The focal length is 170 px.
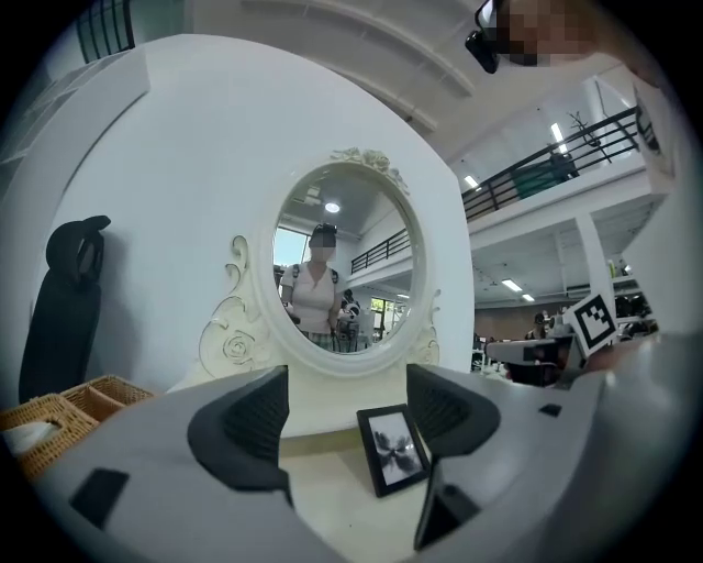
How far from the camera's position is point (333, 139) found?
46.9 cm

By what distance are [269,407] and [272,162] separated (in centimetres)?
53.6

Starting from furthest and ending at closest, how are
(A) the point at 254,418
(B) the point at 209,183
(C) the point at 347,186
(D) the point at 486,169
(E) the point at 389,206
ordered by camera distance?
1. (D) the point at 486,169
2. (E) the point at 389,206
3. (C) the point at 347,186
4. (B) the point at 209,183
5. (A) the point at 254,418

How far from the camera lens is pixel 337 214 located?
0.482m

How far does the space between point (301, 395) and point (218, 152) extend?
25.57 inches

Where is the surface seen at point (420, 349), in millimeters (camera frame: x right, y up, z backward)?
(215, -207, -477)

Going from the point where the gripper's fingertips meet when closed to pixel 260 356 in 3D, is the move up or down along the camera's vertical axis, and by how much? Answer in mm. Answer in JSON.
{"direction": "down", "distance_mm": 100}

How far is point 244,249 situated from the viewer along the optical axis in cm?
31.6

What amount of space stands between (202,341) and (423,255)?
650 millimetres

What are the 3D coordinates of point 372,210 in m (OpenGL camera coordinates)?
(0.074, 0.249, -0.540)

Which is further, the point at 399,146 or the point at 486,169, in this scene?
the point at 486,169

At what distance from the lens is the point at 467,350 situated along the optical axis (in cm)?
64.7

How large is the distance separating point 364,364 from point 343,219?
16.33 inches

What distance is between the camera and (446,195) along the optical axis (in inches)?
30.24

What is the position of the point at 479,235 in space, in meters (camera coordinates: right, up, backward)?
(2.136, 0.787, -2.314)

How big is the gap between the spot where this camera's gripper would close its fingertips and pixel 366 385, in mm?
351

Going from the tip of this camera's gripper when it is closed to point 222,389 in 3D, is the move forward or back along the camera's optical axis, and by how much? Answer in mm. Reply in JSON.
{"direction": "back", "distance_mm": 60}

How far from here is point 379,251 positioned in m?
0.528

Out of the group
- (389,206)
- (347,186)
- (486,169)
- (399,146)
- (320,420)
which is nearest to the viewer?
(320,420)

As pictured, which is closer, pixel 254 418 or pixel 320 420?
pixel 254 418

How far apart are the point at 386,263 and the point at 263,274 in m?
0.366

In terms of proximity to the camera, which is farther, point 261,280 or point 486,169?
point 486,169

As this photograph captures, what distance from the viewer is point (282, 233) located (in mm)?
383

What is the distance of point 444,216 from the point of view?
69.5cm

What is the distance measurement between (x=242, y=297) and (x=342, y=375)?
0.917ft

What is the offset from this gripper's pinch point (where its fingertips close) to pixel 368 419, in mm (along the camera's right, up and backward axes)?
(24, -197, -143)

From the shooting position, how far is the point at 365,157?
1.583 feet
